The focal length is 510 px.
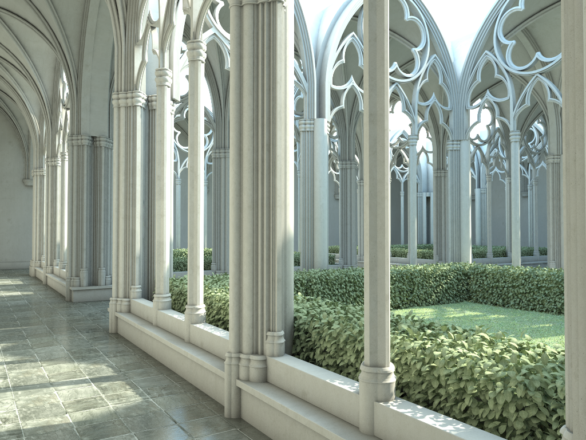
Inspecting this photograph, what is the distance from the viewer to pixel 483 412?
311cm

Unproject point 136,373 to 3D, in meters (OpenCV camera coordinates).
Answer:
(-1.89, 1.84, 6.12)

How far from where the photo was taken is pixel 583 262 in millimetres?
2201

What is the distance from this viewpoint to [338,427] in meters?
3.51

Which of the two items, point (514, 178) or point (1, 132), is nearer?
point (514, 178)

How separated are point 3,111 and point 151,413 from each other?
2249cm

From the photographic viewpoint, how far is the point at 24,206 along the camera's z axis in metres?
23.2

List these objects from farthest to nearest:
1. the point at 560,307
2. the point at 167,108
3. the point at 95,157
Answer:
the point at 95,157 → the point at 560,307 → the point at 167,108

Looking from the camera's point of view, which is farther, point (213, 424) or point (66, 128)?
point (66, 128)

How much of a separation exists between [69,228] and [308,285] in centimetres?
657

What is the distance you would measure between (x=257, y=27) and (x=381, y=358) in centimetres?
317

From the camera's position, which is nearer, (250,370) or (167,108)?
(250,370)

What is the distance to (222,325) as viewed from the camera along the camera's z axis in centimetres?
643

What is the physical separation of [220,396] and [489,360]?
9.14 feet

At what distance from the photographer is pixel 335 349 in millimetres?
4391

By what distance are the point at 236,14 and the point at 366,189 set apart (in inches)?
93.9

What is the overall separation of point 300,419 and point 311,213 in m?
7.10

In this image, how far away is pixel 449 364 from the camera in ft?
11.1

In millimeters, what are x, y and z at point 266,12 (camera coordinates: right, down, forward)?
(-240, -1906, 4676)

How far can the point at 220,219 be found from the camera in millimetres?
14541

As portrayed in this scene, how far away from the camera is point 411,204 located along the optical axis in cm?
1240

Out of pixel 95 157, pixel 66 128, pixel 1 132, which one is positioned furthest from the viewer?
pixel 1 132

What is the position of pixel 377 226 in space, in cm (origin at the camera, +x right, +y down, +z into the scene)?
(57, 4, 343)
